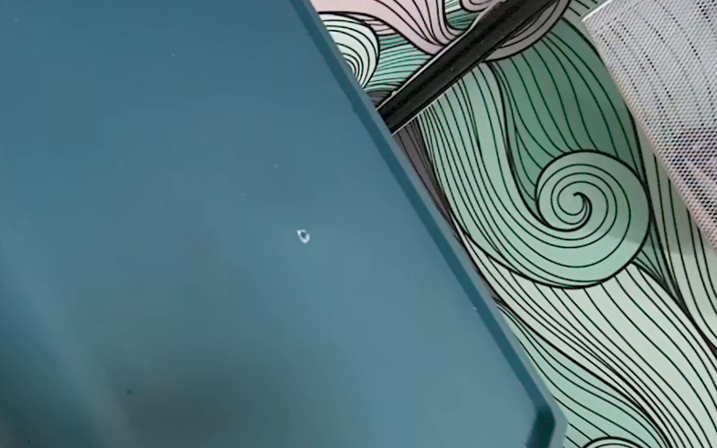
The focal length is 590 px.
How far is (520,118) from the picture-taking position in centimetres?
76.1

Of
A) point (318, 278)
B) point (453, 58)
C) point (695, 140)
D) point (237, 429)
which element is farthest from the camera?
point (453, 58)

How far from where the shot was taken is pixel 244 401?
0.12 meters

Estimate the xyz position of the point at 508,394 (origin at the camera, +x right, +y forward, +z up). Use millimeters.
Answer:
(53, 223, -59)

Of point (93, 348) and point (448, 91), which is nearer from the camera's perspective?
point (93, 348)

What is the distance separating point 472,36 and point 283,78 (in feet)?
1.99

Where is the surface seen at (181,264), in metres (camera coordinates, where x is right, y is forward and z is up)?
(-0.037, 0.119, -0.008)

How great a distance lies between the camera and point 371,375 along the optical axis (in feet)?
0.53

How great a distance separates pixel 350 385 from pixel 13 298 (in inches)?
3.52

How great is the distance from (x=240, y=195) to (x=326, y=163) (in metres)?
0.05

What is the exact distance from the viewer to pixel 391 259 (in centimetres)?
20.3

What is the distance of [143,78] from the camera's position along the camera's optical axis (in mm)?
139

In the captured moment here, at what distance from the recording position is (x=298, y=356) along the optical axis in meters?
0.14

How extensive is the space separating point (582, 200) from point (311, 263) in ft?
2.08

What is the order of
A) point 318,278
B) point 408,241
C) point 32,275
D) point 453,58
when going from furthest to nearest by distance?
1. point 453,58
2. point 408,241
3. point 318,278
4. point 32,275

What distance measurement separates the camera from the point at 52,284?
87mm

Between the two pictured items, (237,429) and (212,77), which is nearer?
(237,429)

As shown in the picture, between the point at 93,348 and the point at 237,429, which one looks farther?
the point at 237,429

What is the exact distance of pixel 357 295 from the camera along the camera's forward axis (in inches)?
6.84

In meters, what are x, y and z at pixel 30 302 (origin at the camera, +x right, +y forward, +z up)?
(-0.049, 0.081, -0.011)

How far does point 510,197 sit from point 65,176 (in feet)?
2.32

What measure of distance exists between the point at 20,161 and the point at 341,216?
4.17 inches

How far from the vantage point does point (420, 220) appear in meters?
0.24
